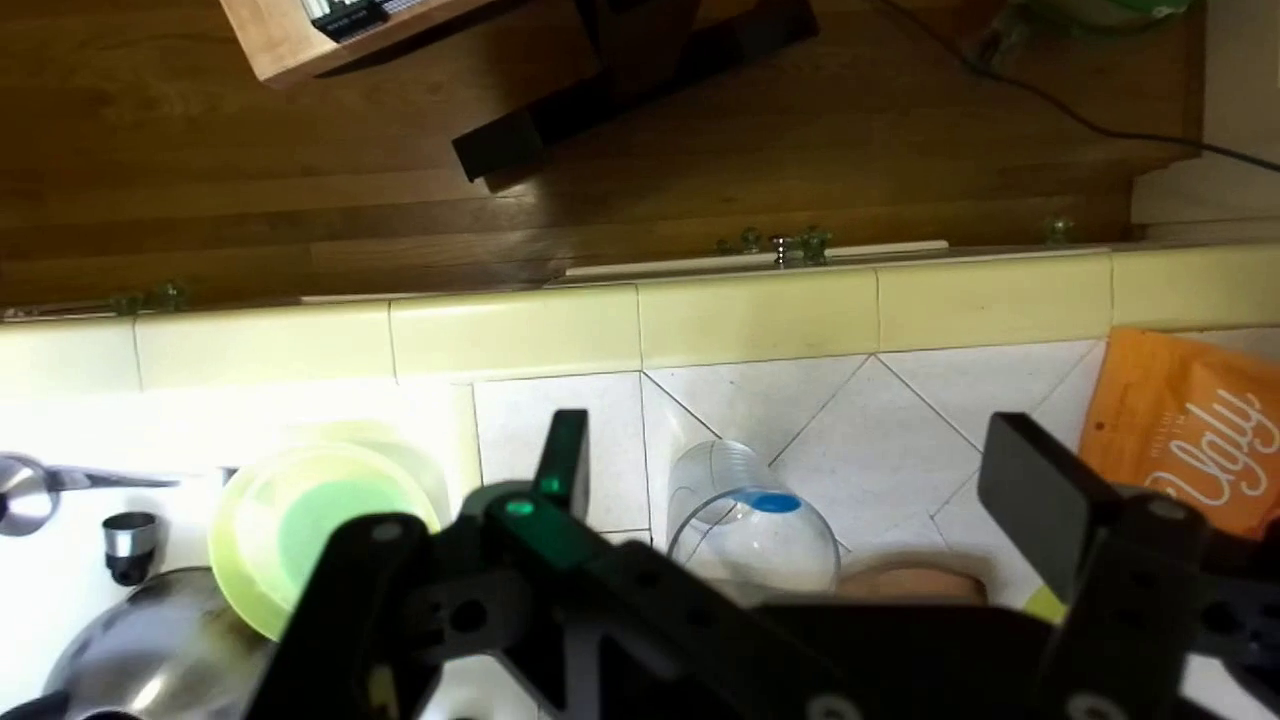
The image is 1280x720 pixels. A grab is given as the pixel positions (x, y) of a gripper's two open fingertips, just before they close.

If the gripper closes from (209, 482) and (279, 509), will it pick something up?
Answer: Yes

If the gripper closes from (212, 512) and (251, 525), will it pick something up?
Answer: No

